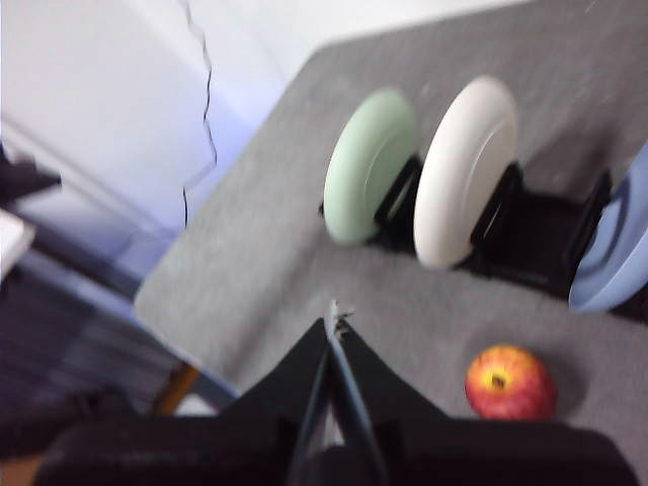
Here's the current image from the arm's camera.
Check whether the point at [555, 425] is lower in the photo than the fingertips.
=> yes
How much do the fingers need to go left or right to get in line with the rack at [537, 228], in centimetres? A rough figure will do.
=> right by 23 cm
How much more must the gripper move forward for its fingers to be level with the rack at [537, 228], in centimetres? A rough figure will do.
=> ~37 cm
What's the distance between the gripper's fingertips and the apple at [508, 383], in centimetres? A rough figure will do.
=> ~30 cm
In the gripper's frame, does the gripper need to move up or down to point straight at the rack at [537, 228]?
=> down
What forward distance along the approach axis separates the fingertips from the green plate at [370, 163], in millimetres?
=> ~394 mm
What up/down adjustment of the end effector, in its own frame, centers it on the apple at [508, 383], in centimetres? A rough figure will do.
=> down by 18 cm
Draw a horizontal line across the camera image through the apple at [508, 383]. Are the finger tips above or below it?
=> above
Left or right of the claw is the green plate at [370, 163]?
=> right
